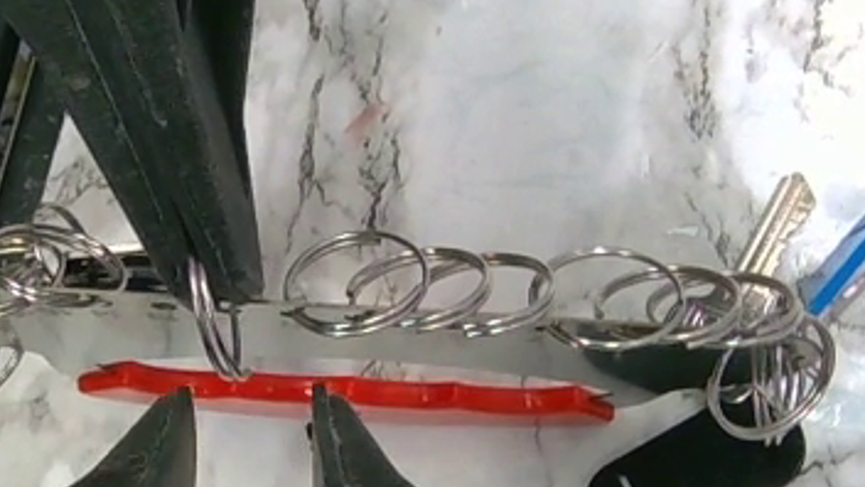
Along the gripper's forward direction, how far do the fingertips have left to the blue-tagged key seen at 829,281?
53 millimetres in the pointing direction.
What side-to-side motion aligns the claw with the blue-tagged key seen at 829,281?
Should be 122 millimetres to the right.
